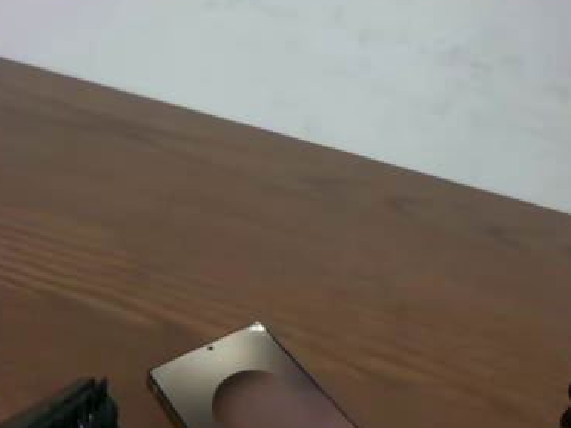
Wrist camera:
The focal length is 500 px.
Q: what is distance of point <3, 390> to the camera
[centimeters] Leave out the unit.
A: 26.5
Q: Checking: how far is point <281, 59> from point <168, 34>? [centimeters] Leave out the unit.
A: 12.8
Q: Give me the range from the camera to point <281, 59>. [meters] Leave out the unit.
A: 0.571
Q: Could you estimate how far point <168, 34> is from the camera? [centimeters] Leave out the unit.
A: 58.2
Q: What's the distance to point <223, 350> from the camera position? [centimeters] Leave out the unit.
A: 29.9
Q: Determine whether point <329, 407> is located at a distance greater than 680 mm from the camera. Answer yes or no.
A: No
